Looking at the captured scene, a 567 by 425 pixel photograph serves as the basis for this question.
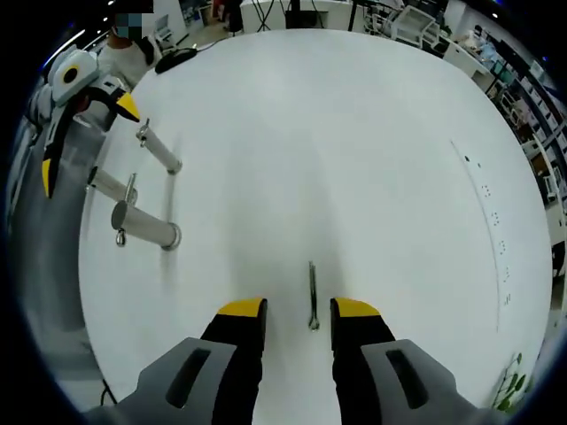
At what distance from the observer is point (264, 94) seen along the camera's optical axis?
0.20m

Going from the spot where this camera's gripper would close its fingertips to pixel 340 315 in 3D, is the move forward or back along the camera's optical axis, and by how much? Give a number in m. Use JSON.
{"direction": "back", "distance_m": 0.040}

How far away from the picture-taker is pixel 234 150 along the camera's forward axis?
16.7cm

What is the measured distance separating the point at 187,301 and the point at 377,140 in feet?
0.77

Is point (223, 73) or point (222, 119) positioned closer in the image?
point (222, 119)

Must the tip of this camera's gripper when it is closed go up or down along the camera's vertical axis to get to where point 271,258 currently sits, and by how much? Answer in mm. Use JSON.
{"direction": "up", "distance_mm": 31}

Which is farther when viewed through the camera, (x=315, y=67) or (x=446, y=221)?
(x=315, y=67)

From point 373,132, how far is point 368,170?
5.4 cm

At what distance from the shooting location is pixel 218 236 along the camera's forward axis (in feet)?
0.46

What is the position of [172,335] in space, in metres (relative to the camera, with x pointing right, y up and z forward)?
(-0.103, -0.102, 0.114)

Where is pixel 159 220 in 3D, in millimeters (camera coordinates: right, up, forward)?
(-103, -3, 120)

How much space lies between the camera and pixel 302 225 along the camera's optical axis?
0.472ft

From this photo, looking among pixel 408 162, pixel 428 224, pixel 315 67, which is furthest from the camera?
pixel 315 67

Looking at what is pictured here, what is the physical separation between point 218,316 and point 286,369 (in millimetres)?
76

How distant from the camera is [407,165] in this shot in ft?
0.53

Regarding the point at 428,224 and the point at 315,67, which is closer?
the point at 428,224

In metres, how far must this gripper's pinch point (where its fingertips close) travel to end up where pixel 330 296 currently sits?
0.03

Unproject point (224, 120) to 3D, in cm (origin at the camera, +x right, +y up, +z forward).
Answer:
(-7.6, 10.8, 18.2)

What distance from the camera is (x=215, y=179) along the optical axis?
157 mm

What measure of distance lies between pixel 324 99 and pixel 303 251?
177mm

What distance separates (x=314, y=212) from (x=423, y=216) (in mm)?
106

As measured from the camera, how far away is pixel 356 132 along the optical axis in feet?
0.57

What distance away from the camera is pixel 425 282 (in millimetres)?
126

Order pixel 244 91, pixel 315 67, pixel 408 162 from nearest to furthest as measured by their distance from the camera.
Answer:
pixel 408 162, pixel 244 91, pixel 315 67

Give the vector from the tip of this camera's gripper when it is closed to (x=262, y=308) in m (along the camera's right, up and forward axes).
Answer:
(-0.020, 0.011, -0.030)

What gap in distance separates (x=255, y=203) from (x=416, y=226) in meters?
0.14

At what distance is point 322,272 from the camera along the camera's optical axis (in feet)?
0.43
